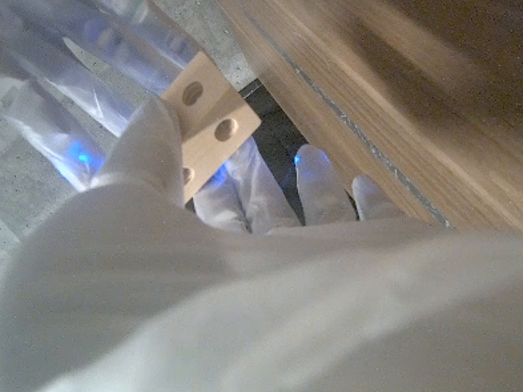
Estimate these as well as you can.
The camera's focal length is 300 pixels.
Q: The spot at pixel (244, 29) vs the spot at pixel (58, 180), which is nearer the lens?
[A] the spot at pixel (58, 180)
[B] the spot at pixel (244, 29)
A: B
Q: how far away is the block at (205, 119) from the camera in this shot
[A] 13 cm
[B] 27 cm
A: A
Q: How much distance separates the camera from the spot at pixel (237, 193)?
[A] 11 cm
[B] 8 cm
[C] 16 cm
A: C
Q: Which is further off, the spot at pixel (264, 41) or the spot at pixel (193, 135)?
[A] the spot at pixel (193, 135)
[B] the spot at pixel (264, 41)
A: B
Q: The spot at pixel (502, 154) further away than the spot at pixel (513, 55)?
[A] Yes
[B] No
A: A
